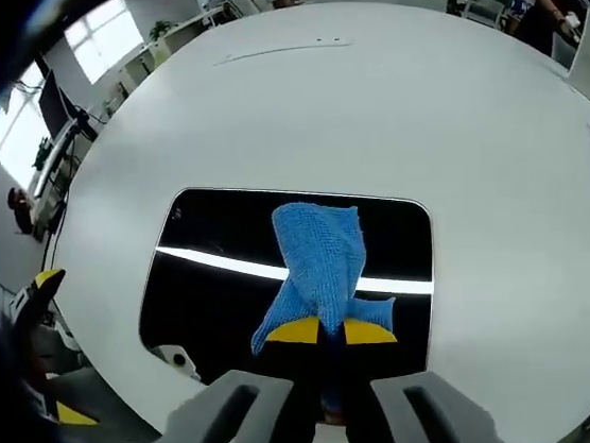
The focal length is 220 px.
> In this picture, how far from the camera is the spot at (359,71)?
242 millimetres
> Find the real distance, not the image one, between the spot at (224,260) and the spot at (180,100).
328 millimetres
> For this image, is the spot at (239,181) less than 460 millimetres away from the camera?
Yep
